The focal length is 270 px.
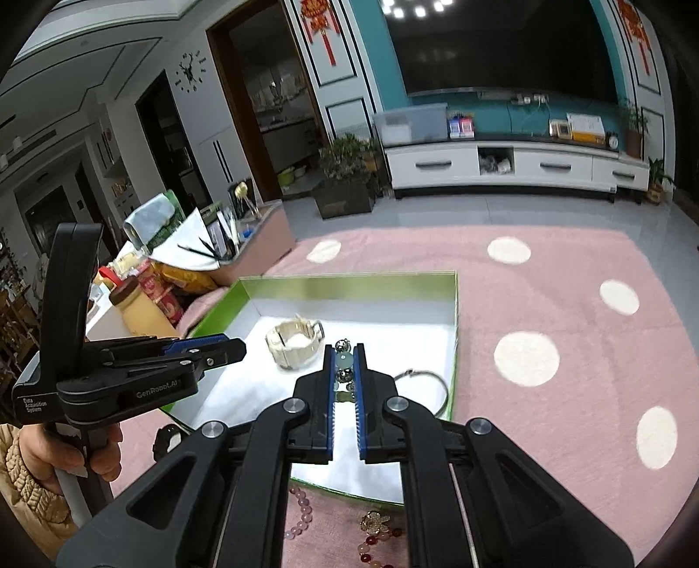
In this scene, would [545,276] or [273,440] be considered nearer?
[273,440]

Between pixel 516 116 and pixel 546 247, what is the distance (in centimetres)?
171.6

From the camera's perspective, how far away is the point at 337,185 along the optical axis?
5.510 ft

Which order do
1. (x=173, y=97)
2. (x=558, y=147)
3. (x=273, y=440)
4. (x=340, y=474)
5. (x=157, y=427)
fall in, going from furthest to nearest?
(x=173, y=97), (x=558, y=147), (x=157, y=427), (x=340, y=474), (x=273, y=440)

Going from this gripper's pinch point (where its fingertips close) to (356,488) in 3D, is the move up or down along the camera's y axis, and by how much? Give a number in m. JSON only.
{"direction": "down", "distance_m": 0.126}

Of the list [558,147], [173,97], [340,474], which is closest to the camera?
[340,474]

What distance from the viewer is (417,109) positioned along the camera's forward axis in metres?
1.341

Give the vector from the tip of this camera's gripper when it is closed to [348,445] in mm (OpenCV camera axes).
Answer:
(1, 103, 74)

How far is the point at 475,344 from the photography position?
253 millimetres

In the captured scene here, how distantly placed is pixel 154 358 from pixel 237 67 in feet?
9.856

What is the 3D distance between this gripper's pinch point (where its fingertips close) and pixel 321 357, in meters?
0.175

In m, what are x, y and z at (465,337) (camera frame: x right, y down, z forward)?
(0.128, 0.057, 0.265)

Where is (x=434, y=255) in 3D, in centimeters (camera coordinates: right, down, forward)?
(13.6, -4.4, 39.8)

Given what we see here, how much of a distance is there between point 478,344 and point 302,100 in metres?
4.144

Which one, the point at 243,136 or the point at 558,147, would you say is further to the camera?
the point at 243,136

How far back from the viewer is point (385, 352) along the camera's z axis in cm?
27.9

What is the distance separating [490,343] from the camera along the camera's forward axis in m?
0.248

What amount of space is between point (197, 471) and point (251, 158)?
2.772m

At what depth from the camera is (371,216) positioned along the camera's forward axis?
1.703 meters

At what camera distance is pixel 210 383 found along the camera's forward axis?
11.27 inches

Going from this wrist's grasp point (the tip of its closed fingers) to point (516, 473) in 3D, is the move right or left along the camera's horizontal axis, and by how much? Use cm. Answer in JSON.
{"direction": "right", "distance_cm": 4.2}

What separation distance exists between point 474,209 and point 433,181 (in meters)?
0.339

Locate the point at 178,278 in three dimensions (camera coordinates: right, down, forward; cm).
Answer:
(-30.1, -1.1, 41.9)

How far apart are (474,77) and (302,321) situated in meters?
1.906

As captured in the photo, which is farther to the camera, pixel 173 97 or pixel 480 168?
pixel 173 97

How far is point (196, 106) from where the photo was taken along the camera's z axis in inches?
80.67

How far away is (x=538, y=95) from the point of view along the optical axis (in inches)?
43.82
